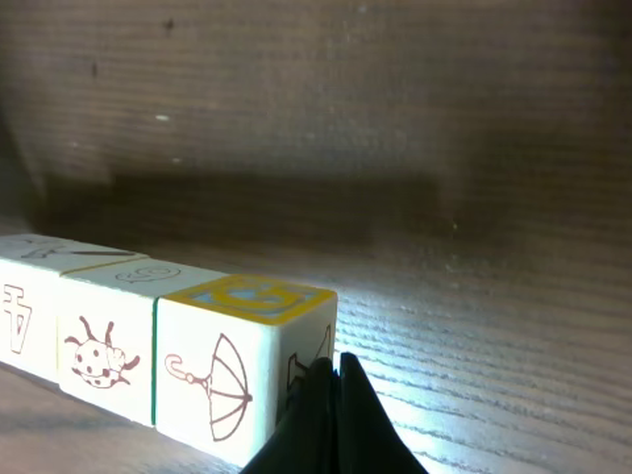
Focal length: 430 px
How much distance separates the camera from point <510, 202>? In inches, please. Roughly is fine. Somewhere near 5in.
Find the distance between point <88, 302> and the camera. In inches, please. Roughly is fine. The depth is 4in.
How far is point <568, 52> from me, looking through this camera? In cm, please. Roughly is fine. Somewhere near 13cm.
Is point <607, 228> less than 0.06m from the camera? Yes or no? No.
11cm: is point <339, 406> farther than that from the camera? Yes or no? No.
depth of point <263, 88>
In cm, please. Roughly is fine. Its depth is about 15cm.
